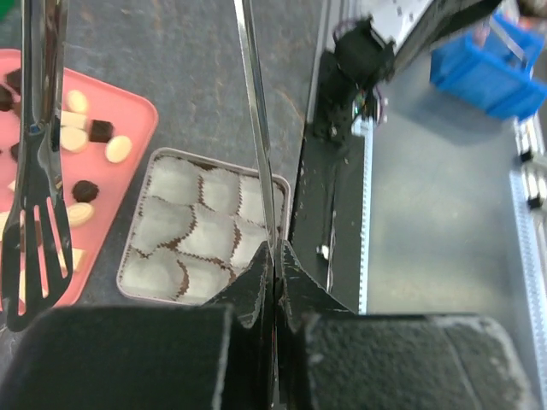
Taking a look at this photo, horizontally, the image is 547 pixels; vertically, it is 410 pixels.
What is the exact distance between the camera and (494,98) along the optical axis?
0.71 m

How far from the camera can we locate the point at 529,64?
735 mm

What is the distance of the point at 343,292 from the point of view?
0.49 m

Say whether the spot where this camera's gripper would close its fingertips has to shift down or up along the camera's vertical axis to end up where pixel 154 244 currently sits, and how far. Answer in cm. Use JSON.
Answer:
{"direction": "down", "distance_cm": 2.7}

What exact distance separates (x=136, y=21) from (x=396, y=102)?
0.49 m

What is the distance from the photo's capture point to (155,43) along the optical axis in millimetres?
524

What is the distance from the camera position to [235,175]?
0.46 meters

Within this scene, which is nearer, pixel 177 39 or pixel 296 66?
pixel 177 39

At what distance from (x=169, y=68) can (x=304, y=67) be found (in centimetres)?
24.2

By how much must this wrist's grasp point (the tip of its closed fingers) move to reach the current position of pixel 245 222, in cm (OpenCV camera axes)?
(-4.1, 0.3, 29.3)

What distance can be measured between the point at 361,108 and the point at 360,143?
76 millimetres

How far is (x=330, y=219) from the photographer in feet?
1.71

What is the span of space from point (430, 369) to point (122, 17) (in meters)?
0.64

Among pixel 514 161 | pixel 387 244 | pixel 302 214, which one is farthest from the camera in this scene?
pixel 514 161

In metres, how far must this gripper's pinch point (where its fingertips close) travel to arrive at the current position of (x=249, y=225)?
0.30

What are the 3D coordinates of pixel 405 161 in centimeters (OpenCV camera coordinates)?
(23.6, -8.3, 62.0)

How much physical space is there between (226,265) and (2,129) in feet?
1.06

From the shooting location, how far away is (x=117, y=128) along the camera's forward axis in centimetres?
45.5

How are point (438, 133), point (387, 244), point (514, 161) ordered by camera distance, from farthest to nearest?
point (514, 161) → point (438, 133) → point (387, 244)

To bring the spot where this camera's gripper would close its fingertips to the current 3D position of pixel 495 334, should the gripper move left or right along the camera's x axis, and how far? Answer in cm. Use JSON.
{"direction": "right", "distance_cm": 2.3}

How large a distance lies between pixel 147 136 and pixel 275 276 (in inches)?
16.64

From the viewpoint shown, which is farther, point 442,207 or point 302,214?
point 442,207

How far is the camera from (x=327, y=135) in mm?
568

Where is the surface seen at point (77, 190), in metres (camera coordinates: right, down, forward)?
(-0.244, -0.020, 0.403)

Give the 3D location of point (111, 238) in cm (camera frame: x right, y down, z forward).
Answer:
(-20.5, 4.0, 41.1)

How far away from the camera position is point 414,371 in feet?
0.10

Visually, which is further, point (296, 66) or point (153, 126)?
point (296, 66)
